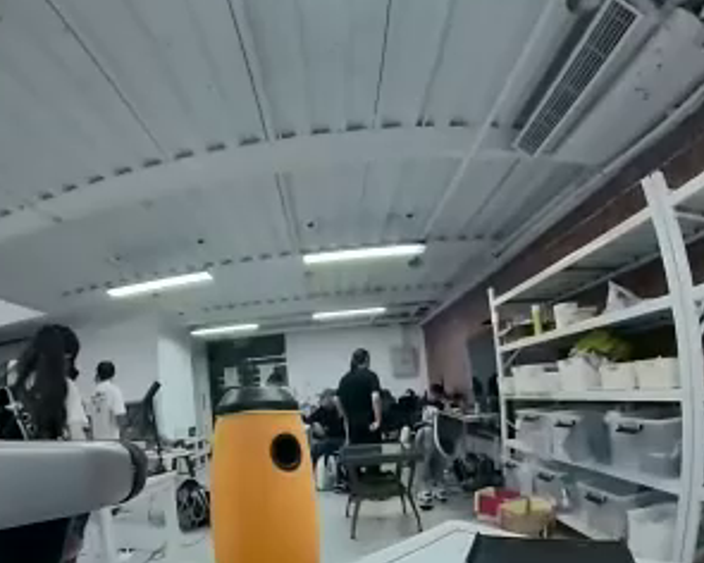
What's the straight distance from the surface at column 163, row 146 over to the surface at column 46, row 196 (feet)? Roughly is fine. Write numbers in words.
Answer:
four feet
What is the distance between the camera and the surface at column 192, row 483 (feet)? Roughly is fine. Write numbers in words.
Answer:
eight feet
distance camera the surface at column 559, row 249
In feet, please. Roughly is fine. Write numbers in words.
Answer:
eleven feet
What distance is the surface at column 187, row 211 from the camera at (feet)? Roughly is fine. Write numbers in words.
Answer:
ten feet
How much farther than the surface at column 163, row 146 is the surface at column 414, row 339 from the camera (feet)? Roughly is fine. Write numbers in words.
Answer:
eleven feet
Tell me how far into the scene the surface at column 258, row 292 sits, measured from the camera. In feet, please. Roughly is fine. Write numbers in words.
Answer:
seventeen feet
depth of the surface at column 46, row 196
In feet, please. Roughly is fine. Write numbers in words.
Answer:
eight feet
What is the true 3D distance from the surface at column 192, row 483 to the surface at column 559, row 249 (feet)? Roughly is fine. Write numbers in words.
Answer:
thirteen feet
